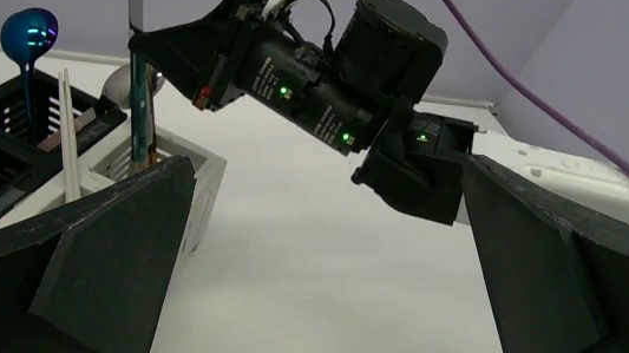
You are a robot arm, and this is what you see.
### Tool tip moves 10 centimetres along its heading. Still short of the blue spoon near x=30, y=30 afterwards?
yes

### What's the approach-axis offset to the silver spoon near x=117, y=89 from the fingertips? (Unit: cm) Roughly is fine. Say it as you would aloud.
twenty-two centimetres

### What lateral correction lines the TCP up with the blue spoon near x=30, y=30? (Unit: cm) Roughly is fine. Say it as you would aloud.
twenty-nine centimetres to the left

